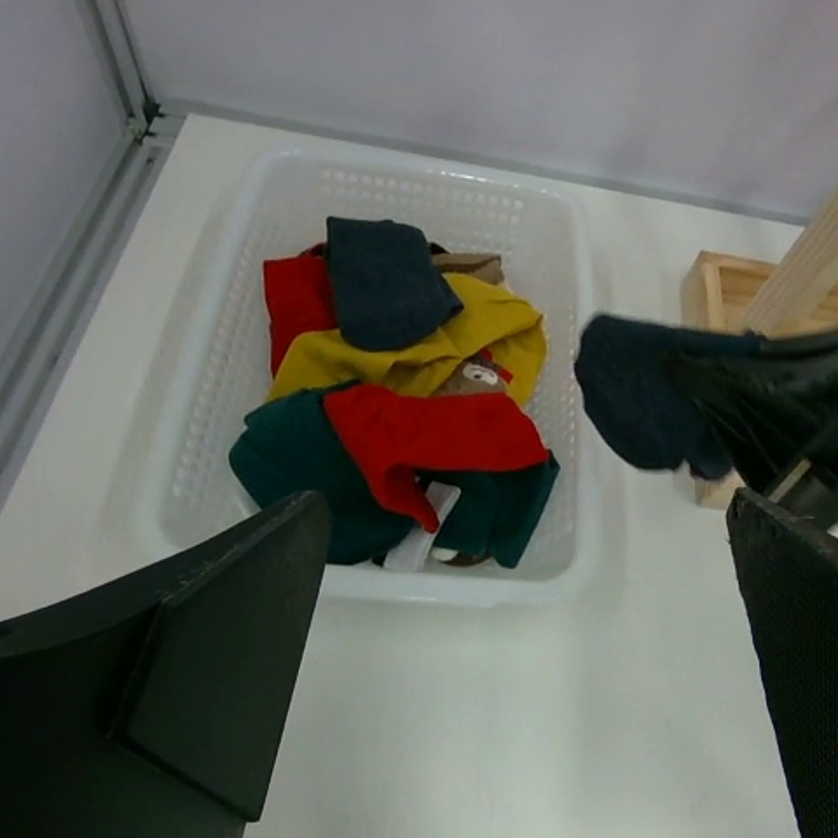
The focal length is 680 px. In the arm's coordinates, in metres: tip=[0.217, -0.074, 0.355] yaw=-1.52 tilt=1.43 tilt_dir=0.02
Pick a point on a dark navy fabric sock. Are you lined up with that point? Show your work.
Dark navy fabric sock: at (393, 297)
Going straight down, the gripper lands at: (427, 724)
Error right in the image ≈ -0.049 m
Error up in the image ≈ 0.258 m
Image right, in the arm's axes = (cos(yaw), sin(yaw)) = (cos(-1.52), sin(-1.52)) = (0.051, -0.999)
Image up, in the arm's axes = (-sin(yaw), cos(yaw)) = (0.999, 0.051)
Move = error right · image right + error up · image up = -0.049 · (0.051, -0.999) + 0.258 · (0.999, 0.051) = (0.255, 0.062) m
New position = tip + move = (0.217, -0.074) + (0.255, 0.062) = (0.472, -0.012) m
Distance to move = √(0.255² + 0.062²) = 0.262 m
Lined up (within 0.02 m)? 0.262 ≥ 0.02, so no
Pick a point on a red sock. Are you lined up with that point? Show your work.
Red sock: at (393, 435)
Going straight down, the gripper lands at: (427, 724)
Error right in the image ≈ -0.037 m
Error up in the image ≈ 0.134 m
Image right, in the arm's axes = (cos(yaw), sin(yaw)) = (cos(-1.52), sin(-1.52)) = (0.051, -0.999)
Image up, in the arm's axes = (-sin(yaw), cos(yaw)) = (0.999, 0.051)
Move = error right · image right + error up · image up = -0.037 · (0.051, -0.999) + 0.134 · (0.999, 0.051) = (0.132, 0.044) m
New position = tip + move = (0.217, -0.074) + (0.132, 0.044) = (0.349, -0.030) m
Distance to move = √(0.132² + 0.044²) = 0.139 m
Lined up (within 0.02 m)? 0.139 ≥ 0.02, so no
